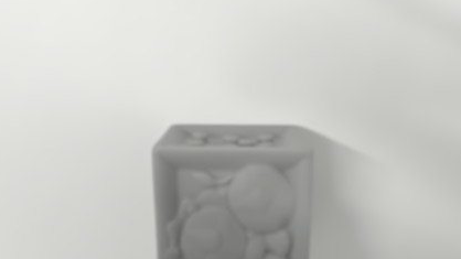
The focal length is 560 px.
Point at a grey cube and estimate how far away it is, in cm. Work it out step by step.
Location: (231, 184)
Opposite edges: (156, 209), (310, 209)
Span in the image = 310 − 156 = 154 px
Physical span ≈ 5.2 cm
Depth = focal length × physical span / span in the image = 560 × 5.2 / 154 = 18.9 cm
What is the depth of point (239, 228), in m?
0.192
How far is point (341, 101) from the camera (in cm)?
22.8
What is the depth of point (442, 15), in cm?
21.9
